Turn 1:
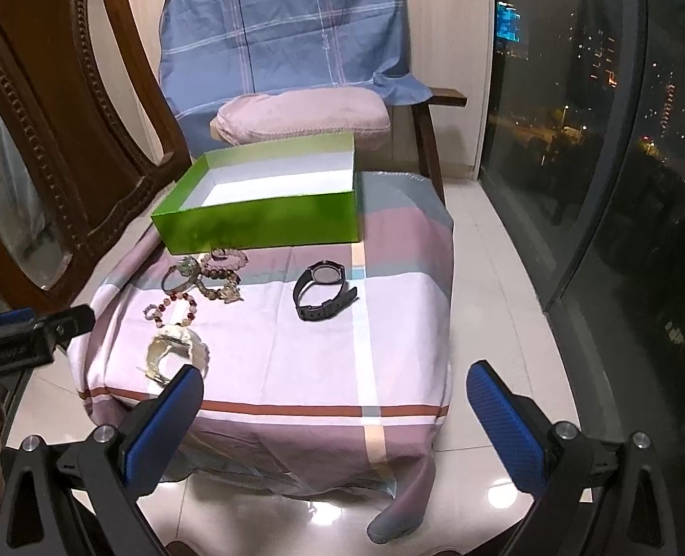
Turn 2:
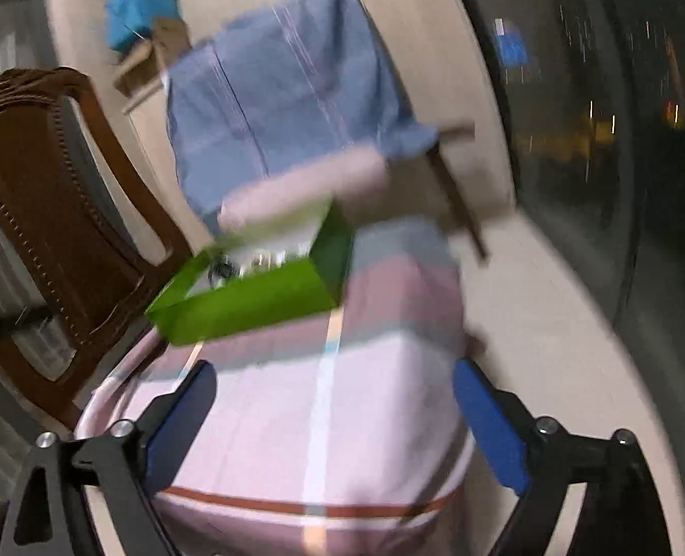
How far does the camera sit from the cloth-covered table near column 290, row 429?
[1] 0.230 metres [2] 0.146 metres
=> 1
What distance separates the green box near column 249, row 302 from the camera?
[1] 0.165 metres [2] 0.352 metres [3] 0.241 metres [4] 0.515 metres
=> 2
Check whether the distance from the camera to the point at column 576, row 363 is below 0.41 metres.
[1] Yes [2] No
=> 2
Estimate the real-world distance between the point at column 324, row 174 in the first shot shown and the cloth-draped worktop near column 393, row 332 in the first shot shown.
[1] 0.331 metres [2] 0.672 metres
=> 1
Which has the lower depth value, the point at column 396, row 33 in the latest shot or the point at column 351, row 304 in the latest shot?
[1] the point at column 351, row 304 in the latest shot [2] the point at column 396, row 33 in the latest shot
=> 1
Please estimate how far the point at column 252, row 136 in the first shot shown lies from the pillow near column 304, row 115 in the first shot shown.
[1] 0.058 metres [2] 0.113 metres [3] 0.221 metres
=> 2
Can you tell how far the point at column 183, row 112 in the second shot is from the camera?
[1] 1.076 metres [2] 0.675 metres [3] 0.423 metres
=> 1
